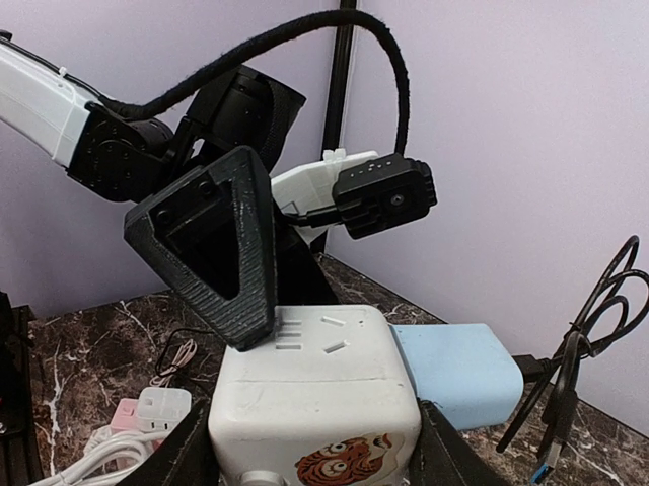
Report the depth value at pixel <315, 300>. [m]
approx. 0.208 m
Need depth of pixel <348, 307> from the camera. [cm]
approx. 12.0 cm
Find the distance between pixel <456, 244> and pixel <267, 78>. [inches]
approx. 21.7 in
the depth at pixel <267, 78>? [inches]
approx. 8.2 in
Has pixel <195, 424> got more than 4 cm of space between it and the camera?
yes
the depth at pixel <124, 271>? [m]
approx. 0.625 m
